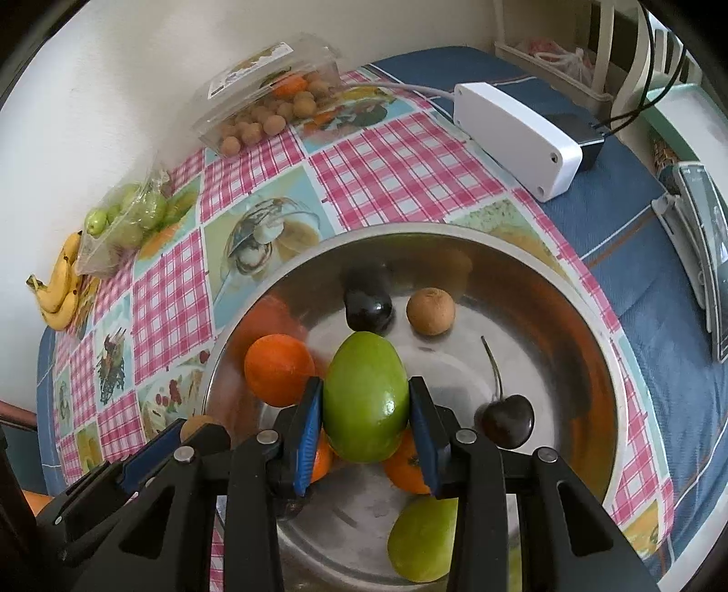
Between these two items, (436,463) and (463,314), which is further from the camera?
(463,314)

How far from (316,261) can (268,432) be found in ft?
0.316

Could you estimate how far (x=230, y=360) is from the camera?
14.8cm

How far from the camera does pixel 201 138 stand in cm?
21.6

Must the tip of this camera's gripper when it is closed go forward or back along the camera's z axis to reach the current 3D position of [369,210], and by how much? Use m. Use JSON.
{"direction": "forward", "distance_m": 0.061}

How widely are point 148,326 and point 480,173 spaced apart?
12.77 inches

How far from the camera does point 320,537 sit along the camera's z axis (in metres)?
0.126

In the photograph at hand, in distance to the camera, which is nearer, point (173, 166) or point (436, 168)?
point (436, 168)

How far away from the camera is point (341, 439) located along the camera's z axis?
0.099 m

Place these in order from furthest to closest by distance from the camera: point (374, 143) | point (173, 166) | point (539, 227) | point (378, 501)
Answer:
point (173, 166) > point (374, 143) > point (539, 227) > point (378, 501)

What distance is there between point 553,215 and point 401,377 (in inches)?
6.24

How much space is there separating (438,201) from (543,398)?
143 millimetres

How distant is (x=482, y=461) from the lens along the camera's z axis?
0.210 feet

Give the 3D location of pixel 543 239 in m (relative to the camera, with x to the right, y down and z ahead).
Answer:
(0.120, -0.048, 0.151)

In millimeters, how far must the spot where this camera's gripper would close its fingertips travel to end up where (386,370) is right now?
29

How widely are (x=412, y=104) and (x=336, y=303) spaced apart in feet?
0.711

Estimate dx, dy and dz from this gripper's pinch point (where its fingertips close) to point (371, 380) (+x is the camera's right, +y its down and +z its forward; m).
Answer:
(0.002, -0.011, -0.028)

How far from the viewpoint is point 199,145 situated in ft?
1.011

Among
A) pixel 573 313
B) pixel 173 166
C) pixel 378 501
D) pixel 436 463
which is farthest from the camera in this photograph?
pixel 173 166

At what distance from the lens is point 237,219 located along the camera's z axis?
221 mm

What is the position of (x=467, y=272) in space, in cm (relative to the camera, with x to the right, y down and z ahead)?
(5.6, -2.1, 14.0)

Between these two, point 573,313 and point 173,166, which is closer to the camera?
point 573,313

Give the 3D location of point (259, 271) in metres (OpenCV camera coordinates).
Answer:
(-0.077, -0.031, 0.196)

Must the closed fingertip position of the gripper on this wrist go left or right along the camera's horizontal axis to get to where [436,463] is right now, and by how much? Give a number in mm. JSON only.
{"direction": "right", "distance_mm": 20}

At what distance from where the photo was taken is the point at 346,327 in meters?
0.163

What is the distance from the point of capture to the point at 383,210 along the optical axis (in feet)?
0.613

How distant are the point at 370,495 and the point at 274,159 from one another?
287mm
